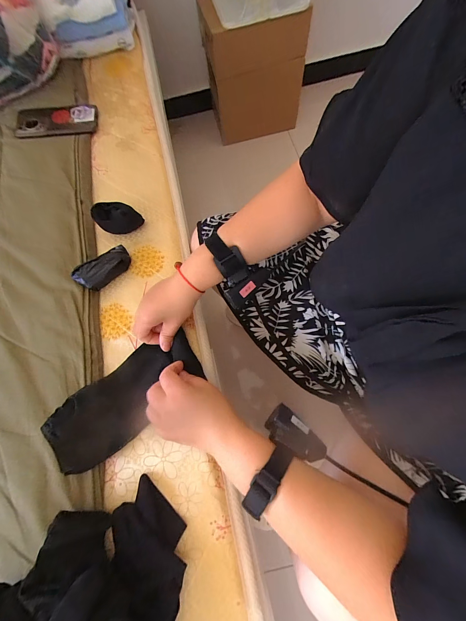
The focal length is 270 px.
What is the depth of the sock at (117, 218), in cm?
48.4
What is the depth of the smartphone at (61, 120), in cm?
56.6
